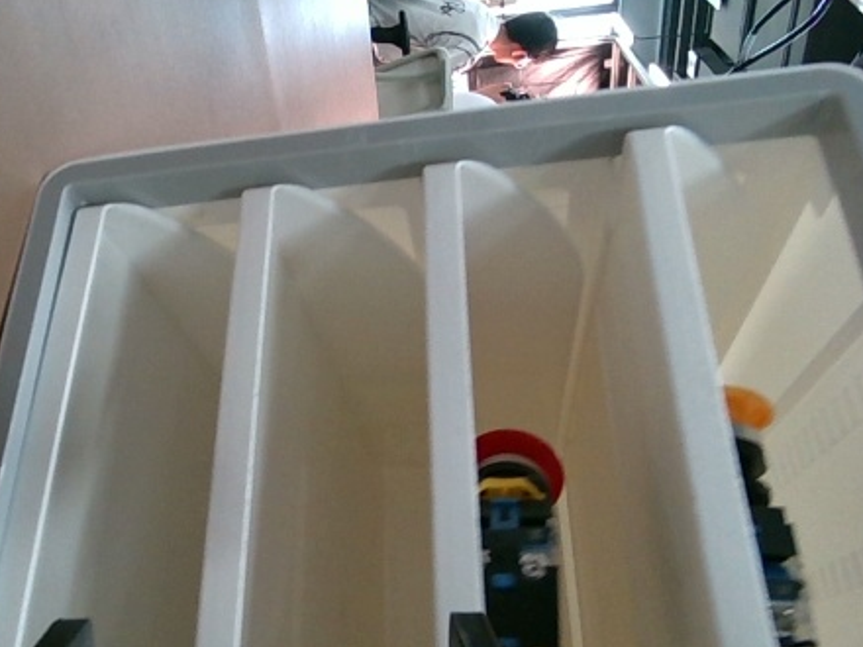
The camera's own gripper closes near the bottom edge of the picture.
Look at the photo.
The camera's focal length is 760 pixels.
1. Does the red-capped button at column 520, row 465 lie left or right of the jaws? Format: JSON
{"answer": "right"}
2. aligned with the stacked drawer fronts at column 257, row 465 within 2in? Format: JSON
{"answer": true}
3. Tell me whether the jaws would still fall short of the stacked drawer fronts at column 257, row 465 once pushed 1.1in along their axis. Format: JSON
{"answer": true}
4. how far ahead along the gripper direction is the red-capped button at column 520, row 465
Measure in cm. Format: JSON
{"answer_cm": 9.0}
